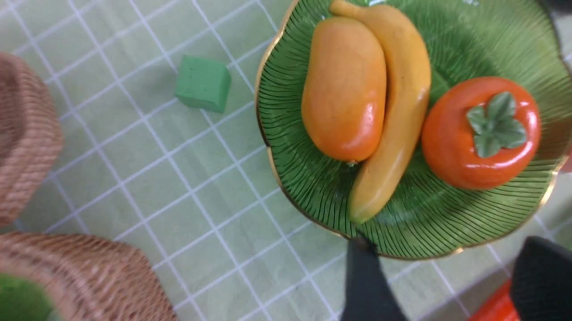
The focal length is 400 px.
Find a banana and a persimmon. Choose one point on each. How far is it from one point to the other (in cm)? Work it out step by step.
Banana: pixel (396, 32), depth ≈ 30.0 cm
Persimmon: pixel (481, 126), depth ≈ 27.1 cm
Difference across the image ≈ 8.7 cm
Depth difference = 30.0 − 27.1 = 2.9 cm
Straight-line distance = √(difference across the image² + depth difference²) = √(8.7² + 2.9²) = 9.2 cm
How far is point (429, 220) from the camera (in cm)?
32.3
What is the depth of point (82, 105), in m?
0.377
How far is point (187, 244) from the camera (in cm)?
35.7
